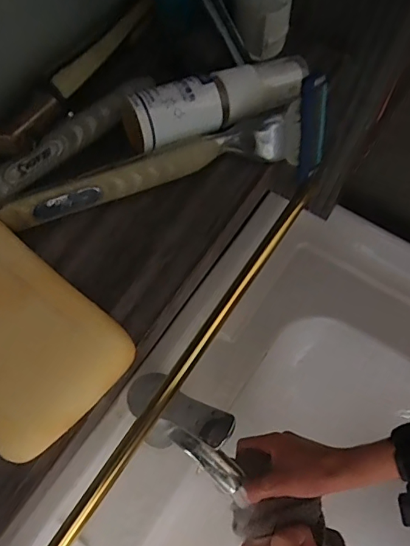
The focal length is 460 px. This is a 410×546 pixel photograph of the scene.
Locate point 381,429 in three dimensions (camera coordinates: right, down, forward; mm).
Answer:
(238, 212, 592)

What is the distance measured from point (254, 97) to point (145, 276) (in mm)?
87

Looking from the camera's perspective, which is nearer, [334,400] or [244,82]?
[244,82]

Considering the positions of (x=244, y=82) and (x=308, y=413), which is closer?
(x=244, y=82)

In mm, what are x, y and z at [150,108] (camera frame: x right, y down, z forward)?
(-20, -60, 181)

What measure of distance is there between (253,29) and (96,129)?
8.5cm

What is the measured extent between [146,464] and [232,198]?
44.7 centimetres

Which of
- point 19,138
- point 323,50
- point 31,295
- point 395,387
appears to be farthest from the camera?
point 395,387

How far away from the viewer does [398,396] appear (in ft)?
1.960

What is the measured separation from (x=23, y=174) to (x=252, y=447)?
40.6 centimetres

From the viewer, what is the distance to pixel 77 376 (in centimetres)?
13.4

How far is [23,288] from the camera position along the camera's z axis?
145mm

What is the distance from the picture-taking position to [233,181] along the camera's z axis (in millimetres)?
198

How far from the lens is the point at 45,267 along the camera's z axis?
0.155m

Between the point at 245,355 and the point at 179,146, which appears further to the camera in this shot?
the point at 245,355

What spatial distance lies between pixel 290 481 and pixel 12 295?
39.2 cm

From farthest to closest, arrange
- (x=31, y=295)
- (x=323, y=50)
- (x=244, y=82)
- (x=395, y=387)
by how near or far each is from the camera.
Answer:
(x=395, y=387) → (x=323, y=50) → (x=244, y=82) → (x=31, y=295)

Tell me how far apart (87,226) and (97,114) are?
46 mm

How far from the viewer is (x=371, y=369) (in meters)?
0.611

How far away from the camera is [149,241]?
181 millimetres

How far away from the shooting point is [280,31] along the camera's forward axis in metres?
0.220

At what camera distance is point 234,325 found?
62.7 centimetres

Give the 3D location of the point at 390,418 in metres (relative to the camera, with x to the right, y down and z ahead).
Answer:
(0.249, 0.196, 0.594)
